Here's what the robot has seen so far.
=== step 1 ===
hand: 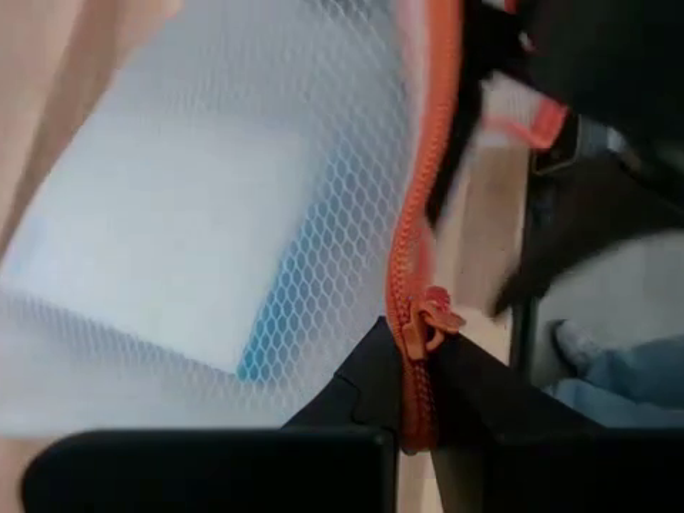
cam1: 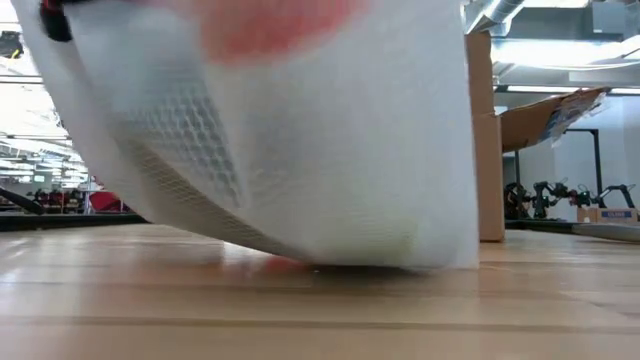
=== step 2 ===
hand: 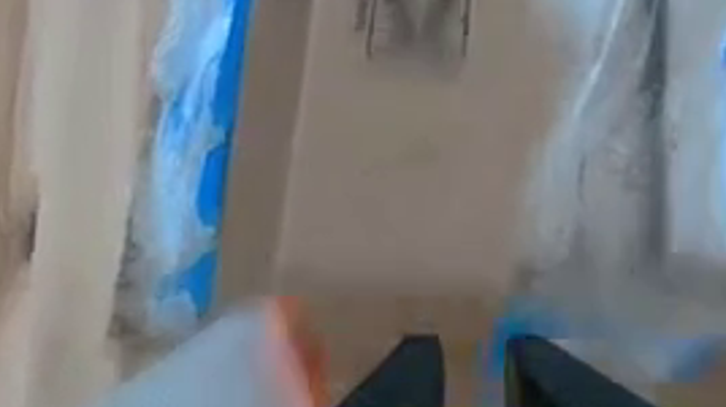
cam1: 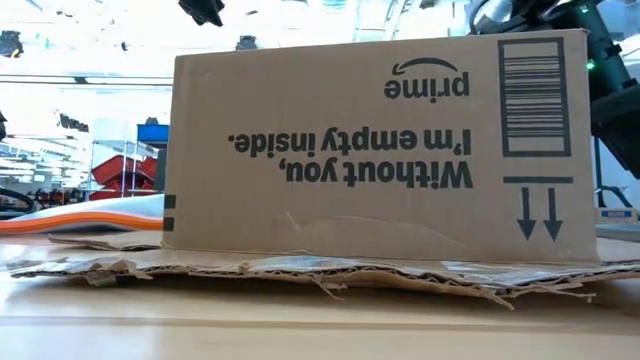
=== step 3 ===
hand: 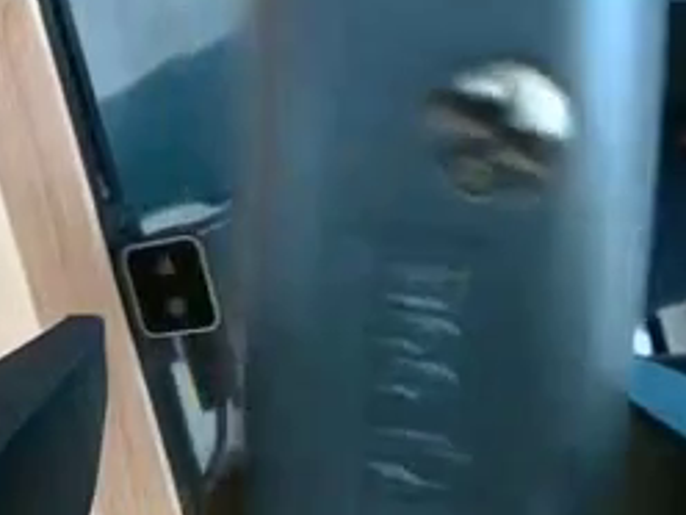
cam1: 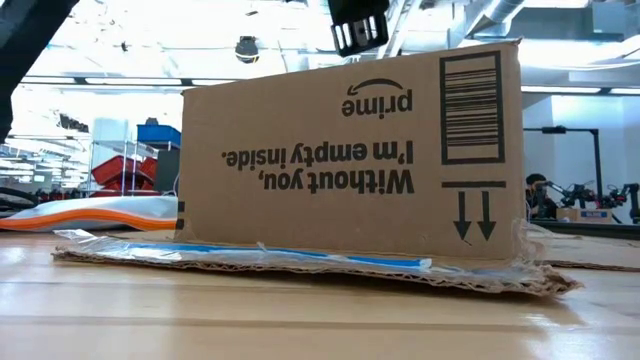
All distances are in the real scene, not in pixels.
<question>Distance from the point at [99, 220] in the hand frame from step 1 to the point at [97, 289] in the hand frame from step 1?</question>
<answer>about 37 millimeters</answer>
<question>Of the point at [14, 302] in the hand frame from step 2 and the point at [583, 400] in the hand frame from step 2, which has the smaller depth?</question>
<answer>the point at [583, 400] in the hand frame from step 2</answer>
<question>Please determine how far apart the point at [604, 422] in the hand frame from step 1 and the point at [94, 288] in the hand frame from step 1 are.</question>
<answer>about 1076 millimeters</answer>
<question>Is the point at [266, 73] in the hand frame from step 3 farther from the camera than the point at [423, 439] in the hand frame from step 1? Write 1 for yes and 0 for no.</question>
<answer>0</answer>
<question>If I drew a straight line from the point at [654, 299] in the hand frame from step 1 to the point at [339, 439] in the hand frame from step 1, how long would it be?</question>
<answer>about 1704 millimeters</answer>
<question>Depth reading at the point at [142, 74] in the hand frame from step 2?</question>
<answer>about 438 millimeters</answer>
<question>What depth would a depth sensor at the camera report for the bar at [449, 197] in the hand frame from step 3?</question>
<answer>about 64 millimeters</answer>
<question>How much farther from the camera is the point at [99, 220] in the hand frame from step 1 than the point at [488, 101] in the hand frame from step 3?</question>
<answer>190 millimeters</answer>
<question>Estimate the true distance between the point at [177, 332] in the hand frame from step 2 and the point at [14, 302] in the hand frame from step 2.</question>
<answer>about 78 millimeters</answer>
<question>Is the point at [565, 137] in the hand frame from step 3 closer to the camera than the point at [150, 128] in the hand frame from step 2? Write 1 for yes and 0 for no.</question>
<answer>1</answer>
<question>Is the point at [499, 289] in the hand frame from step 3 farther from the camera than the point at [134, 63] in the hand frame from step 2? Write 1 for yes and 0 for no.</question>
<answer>0</answer>
